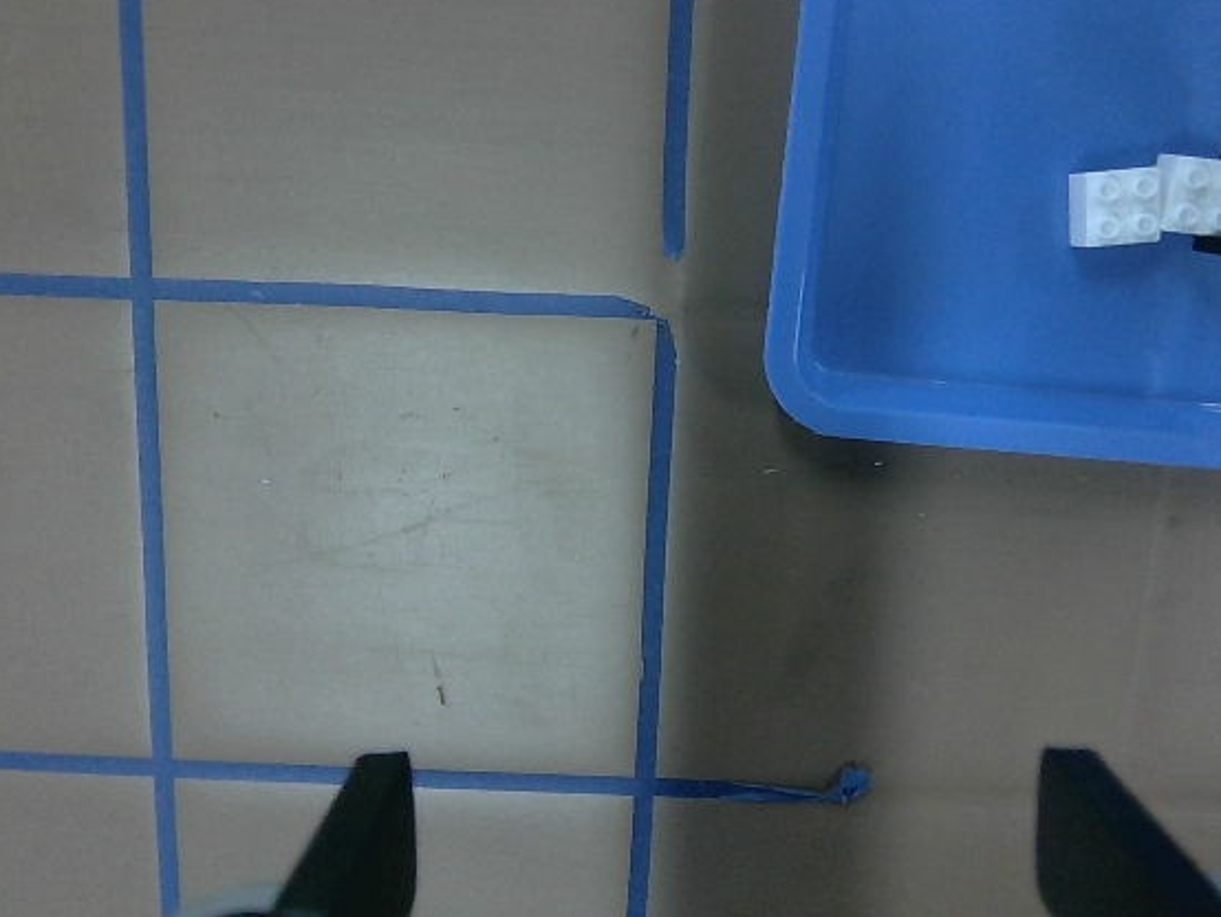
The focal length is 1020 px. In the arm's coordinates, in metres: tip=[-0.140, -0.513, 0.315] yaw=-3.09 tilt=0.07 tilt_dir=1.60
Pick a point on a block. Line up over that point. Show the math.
Block: at (1114, 203)
Where the gripper would land: (679, 395)
Error right in the picture ~ 0.186 m
Error up in the picture ~ 0.087 m
Picture right, in the arm's axes = (cos(yaw), sin(yaw)) = (cos(-3.09), sin(-3.09)) = (-0.999, -0.052)
Picture up, in the arm's axes = (-sin(yaw), cos(yaw)) = (0.052, -0.999)
Move = error right * picture right + error up * picture up = 0.186 * (-0.999, -0.052) + 0.087 * (0.052, -0.999) = (-0.181, -0.097) m
New position = tip + move = (-0.140, -0.513) + (-0.181, -0.097) = (-0.321, -0.610) m
Distance to move = sqrt((-0.181)**2 + (-0.097)**2) = 0.205 m
Lined up already (within 0.02 m)? 0.205 >= 0.02, so no
